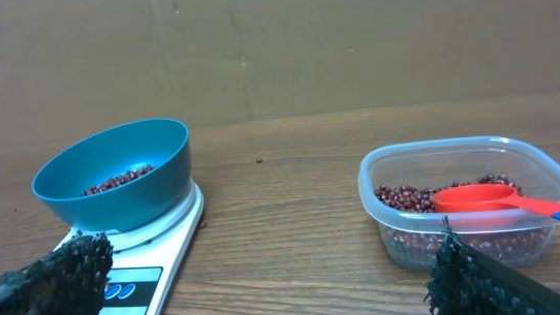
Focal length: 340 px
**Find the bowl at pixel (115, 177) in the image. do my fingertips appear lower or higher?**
lower

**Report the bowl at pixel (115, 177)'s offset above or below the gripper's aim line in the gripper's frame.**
down 16.5 cm

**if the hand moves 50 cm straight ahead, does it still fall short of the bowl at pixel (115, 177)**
no

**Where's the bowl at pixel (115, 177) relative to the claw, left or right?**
left

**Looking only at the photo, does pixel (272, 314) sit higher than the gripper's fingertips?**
no

